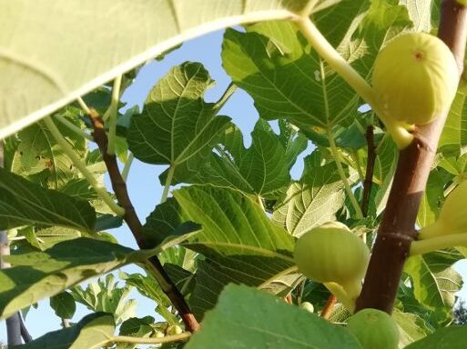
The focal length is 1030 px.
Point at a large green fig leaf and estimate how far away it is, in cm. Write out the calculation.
Pixel: (221, 224)
Opposite edges: (157, 207), (292, 242)
Apparent span = sqrt((292 - 157)^2 + (242 - 207)^2) = 139 px
Real span: about 9.1 cm
Distance = focal length * real span / apparent span = 1030 * 9.1 / 139 = 67.4 cm
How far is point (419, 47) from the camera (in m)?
0.498
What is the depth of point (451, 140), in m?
0.746
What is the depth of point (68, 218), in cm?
69.3
